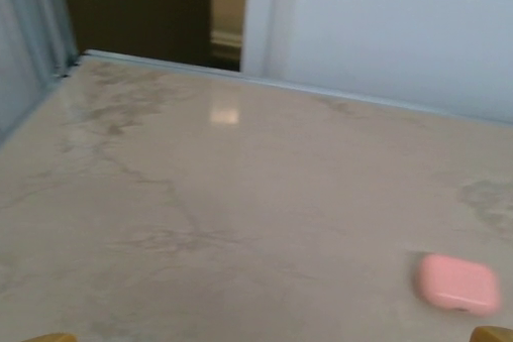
Input: Length of the pink case near x=454, y=282 (longest side)? (Unit: cm) Number only.
Output: 6.1
